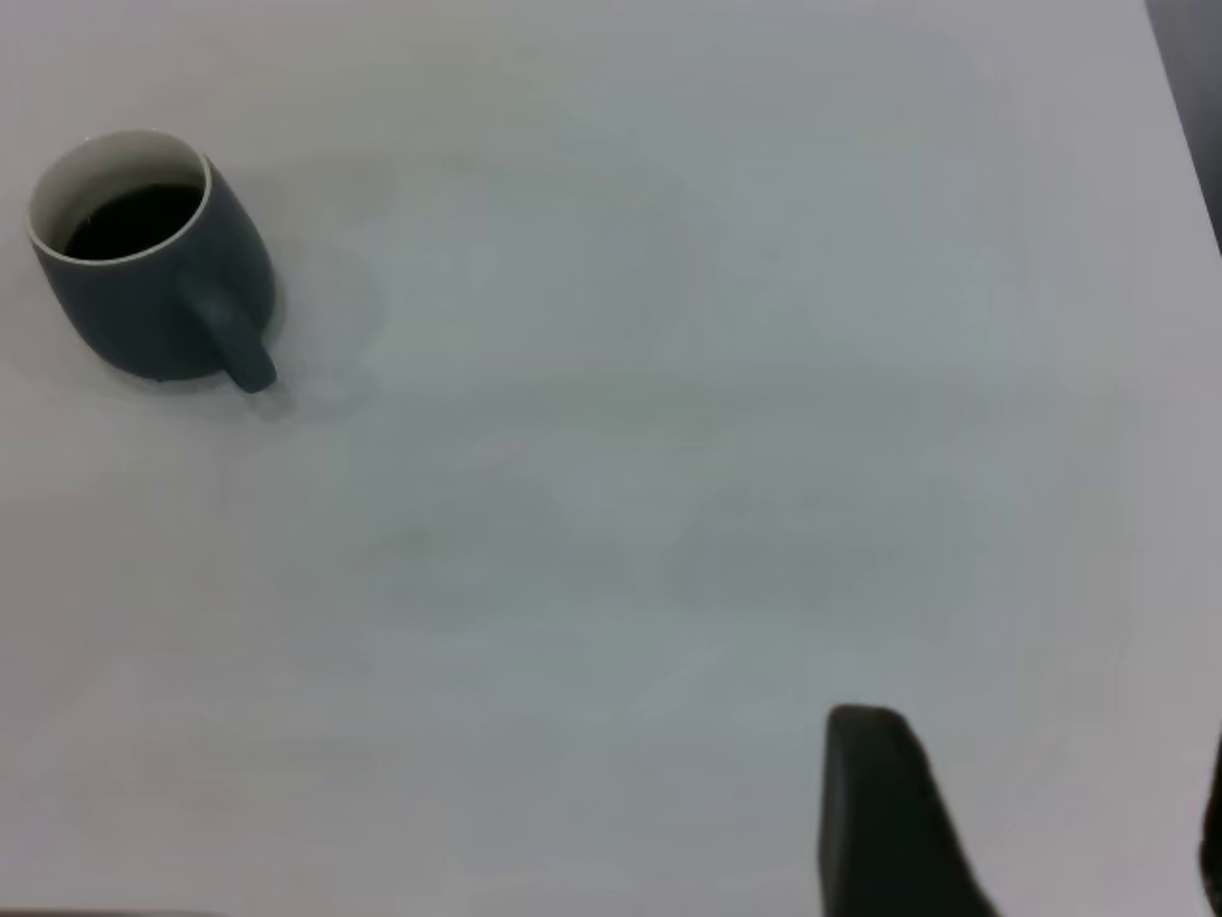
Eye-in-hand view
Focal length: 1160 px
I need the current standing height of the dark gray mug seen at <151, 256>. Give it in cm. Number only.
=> 7.9
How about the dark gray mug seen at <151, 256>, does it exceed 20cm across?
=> no
